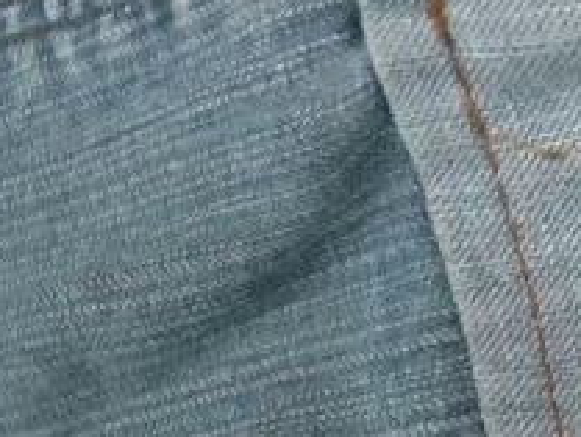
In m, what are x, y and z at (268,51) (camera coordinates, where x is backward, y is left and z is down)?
(-0.112, 0.002, -0.020)

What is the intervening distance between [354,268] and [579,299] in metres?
0.027

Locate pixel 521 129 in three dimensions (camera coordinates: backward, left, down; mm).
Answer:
(-93, -24, -9)

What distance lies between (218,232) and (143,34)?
0.028m

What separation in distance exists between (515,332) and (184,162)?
0.047m

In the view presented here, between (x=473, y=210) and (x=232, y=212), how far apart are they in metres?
0.031

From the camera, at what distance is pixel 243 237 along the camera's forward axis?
0.110 m

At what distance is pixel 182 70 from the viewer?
0.118 meters

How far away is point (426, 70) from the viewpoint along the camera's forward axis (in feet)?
0.322

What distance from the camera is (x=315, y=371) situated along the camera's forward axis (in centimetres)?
10.4

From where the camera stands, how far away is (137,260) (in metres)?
0.115

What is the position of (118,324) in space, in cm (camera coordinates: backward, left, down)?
(-11.6, 2.1, 1.3)

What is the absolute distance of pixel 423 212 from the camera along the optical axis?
99mm

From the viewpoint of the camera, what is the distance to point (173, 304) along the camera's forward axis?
0.371 ft

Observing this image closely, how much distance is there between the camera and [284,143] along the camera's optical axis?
4.28 inches

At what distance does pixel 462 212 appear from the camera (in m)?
0.096
